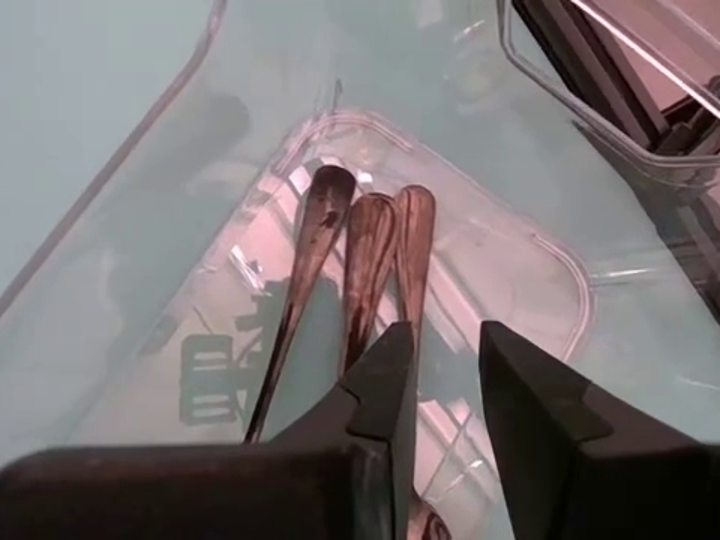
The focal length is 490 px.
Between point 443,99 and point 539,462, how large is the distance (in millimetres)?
172

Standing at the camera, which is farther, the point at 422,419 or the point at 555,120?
the point at 555,120

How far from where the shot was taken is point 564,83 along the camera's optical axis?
0.216 metres

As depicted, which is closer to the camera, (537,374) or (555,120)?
(537,374)

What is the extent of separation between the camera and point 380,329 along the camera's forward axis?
0.626 feet

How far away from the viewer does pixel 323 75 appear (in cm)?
20.1

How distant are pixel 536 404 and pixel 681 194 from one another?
0.183m

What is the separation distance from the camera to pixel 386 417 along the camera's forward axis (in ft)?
0.212

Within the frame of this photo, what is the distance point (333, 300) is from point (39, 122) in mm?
127

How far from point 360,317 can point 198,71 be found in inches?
4.58

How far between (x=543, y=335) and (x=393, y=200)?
0.281 feet

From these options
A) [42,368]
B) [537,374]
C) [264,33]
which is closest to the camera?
[537,374]

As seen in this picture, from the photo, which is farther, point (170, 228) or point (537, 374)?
point (170, 228)

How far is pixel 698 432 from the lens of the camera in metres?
0.206

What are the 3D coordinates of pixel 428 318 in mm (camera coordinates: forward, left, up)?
(196, -28, -20)

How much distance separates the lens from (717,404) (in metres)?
0.209

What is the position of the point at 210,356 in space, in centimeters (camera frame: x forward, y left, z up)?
(18.5, 5.6, -3.2)

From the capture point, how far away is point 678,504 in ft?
0.131

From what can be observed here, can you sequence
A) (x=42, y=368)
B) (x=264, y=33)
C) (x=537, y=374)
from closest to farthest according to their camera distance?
(x=537, y=374)
(x=42, y=368)
(x=264, y=33)

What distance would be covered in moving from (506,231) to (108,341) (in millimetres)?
161

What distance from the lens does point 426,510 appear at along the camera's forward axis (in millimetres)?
188

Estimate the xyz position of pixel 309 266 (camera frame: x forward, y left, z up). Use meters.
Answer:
(0.187, 0.019, 0.001)

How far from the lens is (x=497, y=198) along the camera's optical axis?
0.204 m
